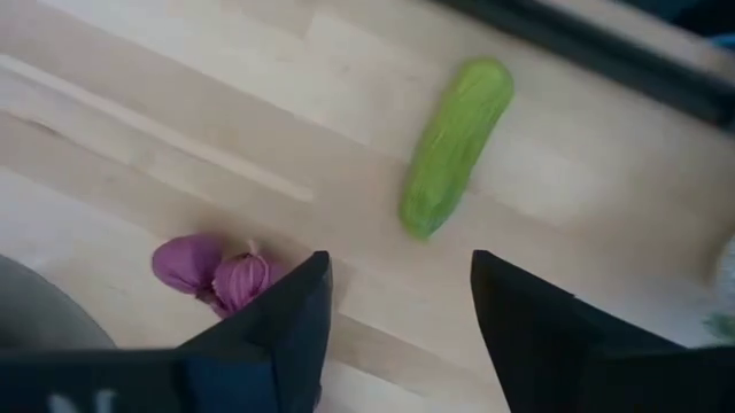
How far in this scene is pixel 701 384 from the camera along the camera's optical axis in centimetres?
4.0

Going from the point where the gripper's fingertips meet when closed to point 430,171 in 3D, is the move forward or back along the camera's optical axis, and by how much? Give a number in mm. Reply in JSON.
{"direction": "forward", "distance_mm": 120}

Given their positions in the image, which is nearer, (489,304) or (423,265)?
(489,304)

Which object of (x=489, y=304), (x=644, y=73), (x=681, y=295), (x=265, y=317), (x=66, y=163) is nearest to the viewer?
(x=265, y=317)

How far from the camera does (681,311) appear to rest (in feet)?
0.870

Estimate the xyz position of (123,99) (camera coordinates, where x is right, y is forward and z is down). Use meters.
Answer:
(-0.185, 0.275, -0.081)

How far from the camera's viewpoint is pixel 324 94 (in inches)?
9.98

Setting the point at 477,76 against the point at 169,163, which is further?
the point at 169,163

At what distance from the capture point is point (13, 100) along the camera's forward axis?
28.8 cm

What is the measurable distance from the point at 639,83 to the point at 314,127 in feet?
0.673

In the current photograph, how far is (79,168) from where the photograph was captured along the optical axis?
30.0 centimetres

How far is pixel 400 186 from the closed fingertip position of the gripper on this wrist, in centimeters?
16.2

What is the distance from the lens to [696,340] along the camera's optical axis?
27.1 centimetres

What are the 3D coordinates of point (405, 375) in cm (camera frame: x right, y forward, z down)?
(3.3, 32.1, 14.9)

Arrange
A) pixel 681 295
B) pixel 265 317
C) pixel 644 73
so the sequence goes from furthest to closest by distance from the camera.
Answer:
1. pixel 681 295
2. pixel 644 73
3. pixel 265 317

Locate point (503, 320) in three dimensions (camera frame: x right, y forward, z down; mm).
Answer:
(31, 85, 27)

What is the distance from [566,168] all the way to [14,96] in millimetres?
419

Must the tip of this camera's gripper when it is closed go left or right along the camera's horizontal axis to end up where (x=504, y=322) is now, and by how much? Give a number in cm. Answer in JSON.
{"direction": "right", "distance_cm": 2.1}

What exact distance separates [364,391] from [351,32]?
297 millimetres

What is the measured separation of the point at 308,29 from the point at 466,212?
16.6 cm

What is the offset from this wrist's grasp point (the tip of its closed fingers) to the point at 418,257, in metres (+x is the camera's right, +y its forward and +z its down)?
(0.028, 0.174, 0.021)

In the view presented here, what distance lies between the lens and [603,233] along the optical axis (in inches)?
10.09

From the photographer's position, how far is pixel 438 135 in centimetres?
22.4

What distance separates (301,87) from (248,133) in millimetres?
53

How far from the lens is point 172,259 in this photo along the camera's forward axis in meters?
0.265

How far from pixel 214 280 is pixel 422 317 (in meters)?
0.164

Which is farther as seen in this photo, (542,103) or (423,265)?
(423,265)
